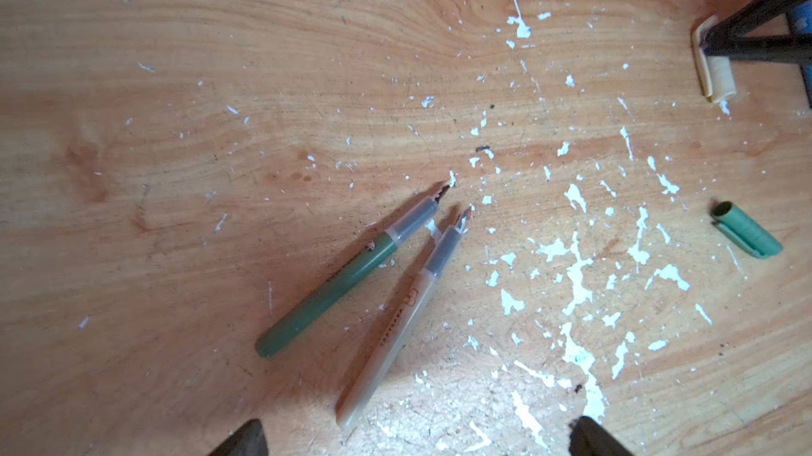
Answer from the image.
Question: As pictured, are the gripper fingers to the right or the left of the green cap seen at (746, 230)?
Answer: left

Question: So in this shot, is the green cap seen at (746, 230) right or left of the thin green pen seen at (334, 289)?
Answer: right

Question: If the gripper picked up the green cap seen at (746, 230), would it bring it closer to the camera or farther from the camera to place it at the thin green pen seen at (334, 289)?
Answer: closer

